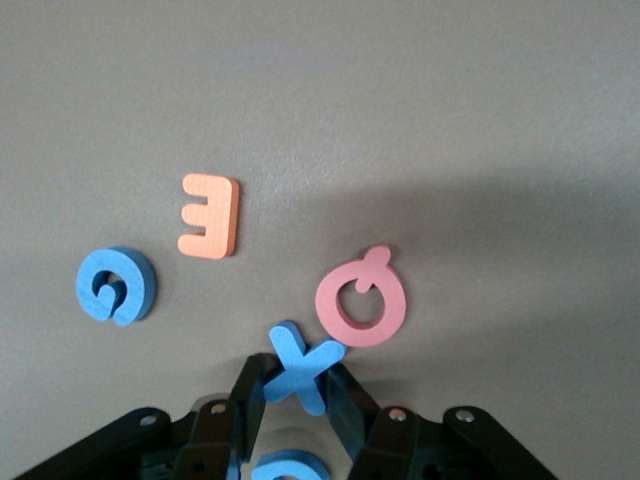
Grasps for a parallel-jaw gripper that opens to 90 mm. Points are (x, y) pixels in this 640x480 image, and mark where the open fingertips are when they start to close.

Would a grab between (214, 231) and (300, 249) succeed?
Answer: No

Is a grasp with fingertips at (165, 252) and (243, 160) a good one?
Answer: Yes

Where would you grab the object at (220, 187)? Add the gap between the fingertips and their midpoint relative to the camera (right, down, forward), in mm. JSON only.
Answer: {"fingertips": [[163, 209], [264, 221]], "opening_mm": 43, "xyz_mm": [-44, -11, 153]}

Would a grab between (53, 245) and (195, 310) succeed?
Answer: Yes

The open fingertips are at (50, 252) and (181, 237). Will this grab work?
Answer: No

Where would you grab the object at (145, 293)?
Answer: [[100, 223], [140, 346]]

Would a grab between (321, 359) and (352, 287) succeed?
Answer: No

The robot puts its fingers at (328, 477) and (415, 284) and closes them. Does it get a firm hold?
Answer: No

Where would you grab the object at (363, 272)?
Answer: [[246, 346], [442, 292]]

